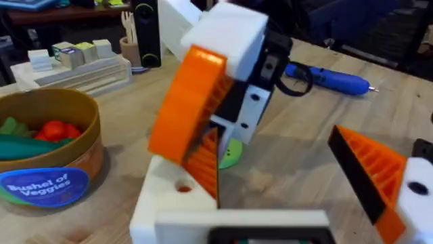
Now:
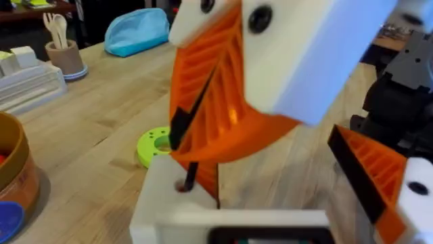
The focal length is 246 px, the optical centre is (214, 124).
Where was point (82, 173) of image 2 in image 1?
[137, 155]
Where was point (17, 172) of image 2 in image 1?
[90, 145]
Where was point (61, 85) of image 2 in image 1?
[128, 75]
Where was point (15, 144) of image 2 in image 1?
[91, 120]
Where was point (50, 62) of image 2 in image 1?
[121, 55]
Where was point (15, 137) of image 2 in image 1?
[91, 115]
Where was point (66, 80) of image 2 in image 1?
[133, 72]
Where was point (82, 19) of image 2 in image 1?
hidden
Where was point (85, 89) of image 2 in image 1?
[147, 82]
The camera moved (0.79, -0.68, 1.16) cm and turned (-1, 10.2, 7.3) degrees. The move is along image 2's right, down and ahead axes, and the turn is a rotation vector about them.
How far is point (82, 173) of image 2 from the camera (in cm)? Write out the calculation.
Same point in image 1: (137, 155)
Lens distortion: small
Corrected for the turn = (137, 155) rotated by (1, -10.2, -7.3) degrees = (91, 166)
Parallax in x = 91 - 82 = 9 px, too small to triangulate
Depth: about 34.6 cm
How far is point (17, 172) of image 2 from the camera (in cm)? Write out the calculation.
Same point in image 1: (90, 145)
Lens distortion: small
Corrected for the turn = (90, 145) rotated by (1, -10.2, -7.3) degrees = (33, 163)
Parallax in x = 33 - 17 = 16 px
Pixels from centre = 33 - 214 = -181 px
Depth = (focal length * move right - pixels from centre * move ahead) / parallax = (246 * 0.79 - (-181) * 1.16) / 16 = (194.34 - (-209.96)) / 16 = 404.3 / 16 = 25.3 cm
